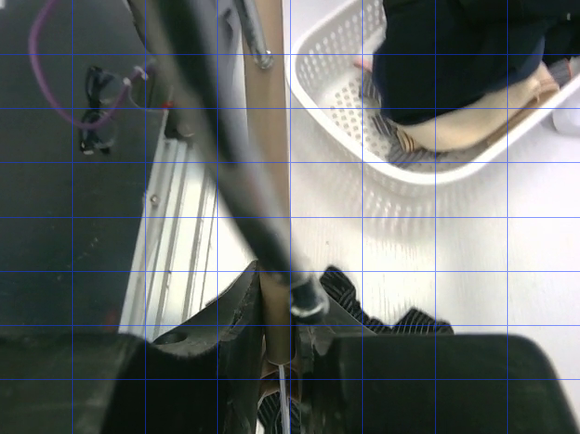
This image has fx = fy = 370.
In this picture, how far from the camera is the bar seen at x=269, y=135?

97 mm

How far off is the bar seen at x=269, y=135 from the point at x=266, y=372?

78 mm

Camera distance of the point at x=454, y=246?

377 mm

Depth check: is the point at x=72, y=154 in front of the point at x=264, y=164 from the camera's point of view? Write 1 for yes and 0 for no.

0

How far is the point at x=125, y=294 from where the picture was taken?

409 mm

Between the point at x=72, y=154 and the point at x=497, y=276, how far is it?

539 mm

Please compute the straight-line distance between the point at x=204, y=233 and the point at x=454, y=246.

273 mm

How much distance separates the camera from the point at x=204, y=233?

425 mm

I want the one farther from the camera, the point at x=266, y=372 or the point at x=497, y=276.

the point at x=497, y=276

